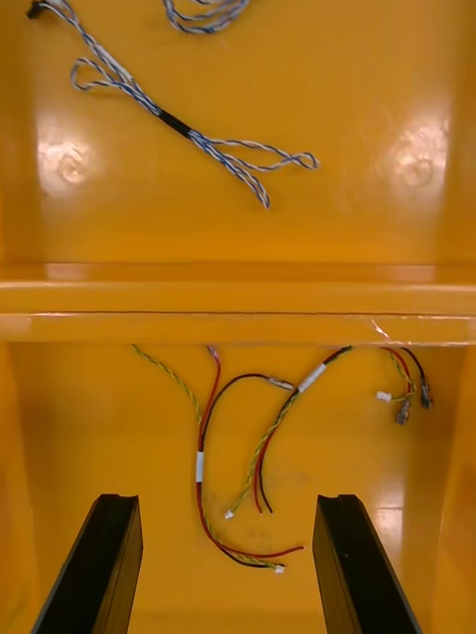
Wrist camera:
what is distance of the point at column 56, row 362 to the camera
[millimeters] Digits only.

260

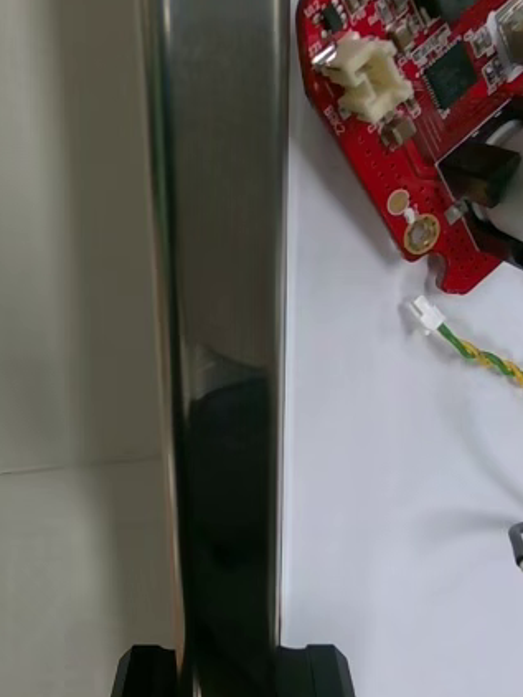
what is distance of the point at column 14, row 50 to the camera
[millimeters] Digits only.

86

